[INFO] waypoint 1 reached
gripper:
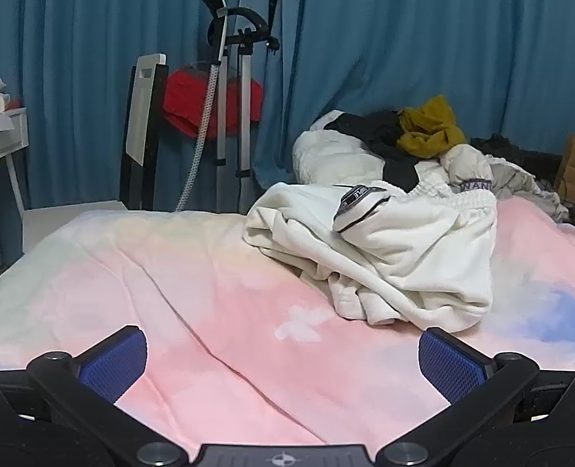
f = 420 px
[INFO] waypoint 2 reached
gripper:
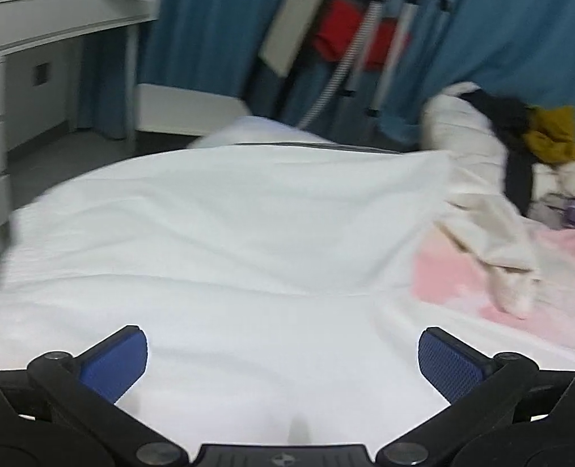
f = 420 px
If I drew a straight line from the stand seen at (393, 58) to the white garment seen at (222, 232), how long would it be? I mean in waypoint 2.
The distance is about 1.16 m.
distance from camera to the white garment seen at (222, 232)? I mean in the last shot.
Approximately 0.45 m.
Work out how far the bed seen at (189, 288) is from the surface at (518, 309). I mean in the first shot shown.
0.46 m
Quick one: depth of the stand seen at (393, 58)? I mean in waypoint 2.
Roughly 1.34 m.
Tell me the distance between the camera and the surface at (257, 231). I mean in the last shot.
Somewhere near 0.48 m.
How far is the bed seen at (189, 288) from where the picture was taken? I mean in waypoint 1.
0.54 m or so.
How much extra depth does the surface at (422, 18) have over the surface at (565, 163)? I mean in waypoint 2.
0.25 m, approximately.
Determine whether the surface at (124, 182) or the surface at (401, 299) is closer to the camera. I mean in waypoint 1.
The surface at (401, 299) is closer to the camera.
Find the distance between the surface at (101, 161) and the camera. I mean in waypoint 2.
Estimated at 1.78 m.
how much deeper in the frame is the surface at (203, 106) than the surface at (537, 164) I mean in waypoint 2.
Around 0.20 m, I think.
